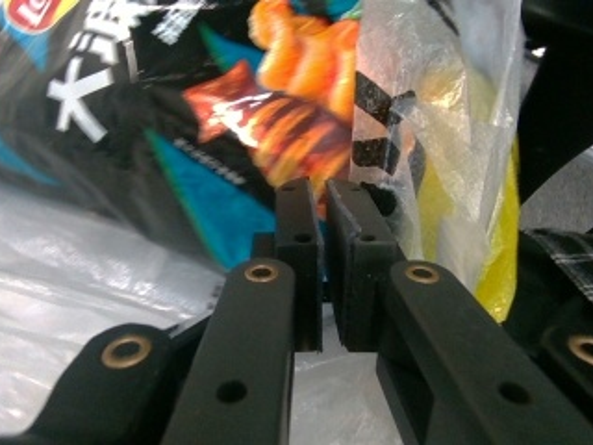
**Question:** Guess how far the surface at column 314, row 52 is from the lens.
**Answer:** Around 146mm

**Question:** Is the separation between the surface at column 425, row 342 and the camera under 41mm? (Y/N)
**Answer:** N

**Question:** the camera and the surface at column 428, row 321 more than 30mm apart? (Y/N)
**Answer:** Y

**Question:** Say how far the surface at column 425, row 342 is from the surface at column 314, row 52.
**Answer:** Around 117mm

**Question:** what is distance of the surface at column 406, row 327 to the camera
**Answer:** Around 68mm

**Question:** How much distance lies between the surface at column 555, row 110 and the surface at column 428, row 321, point to point?
**Answer:** Around 394mm

**Question:** the depth at the surface at column 555, row 110?
**Answer:** Around 371mm

